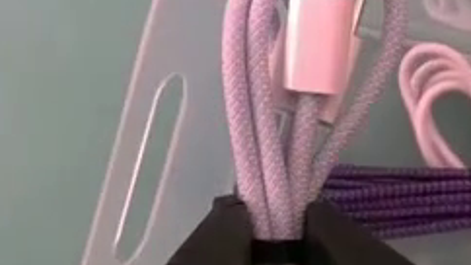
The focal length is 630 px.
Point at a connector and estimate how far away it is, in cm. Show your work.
Pixel: (324, 6)
Endpoints: (288, 18), (352, 26)
Size in the image = √((352 − 288)² + (26 − 18)²) = 64 px
True size ≈ 1.1 cm
Depth = focal length × true size / size in the image = 630 × 1.1 / 64 = 10.8 cm
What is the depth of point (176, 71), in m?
0.249
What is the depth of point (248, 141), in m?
0.111
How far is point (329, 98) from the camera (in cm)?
11.0
